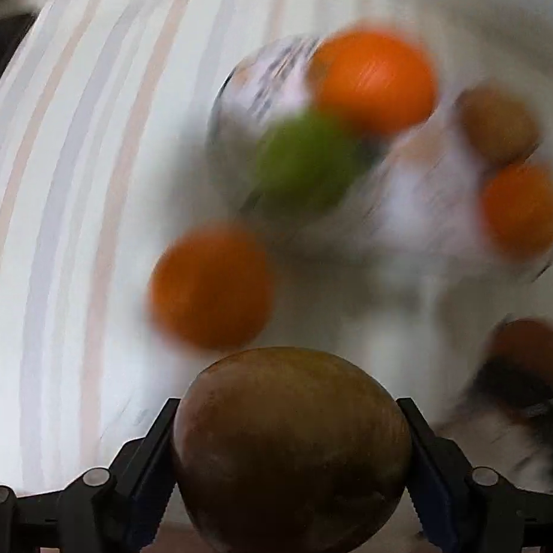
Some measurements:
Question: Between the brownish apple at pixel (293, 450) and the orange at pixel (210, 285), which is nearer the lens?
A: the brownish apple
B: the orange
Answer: A

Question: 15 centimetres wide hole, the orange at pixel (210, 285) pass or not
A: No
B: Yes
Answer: B

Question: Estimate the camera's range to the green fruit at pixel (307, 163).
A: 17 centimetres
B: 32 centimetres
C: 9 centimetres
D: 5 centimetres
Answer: A

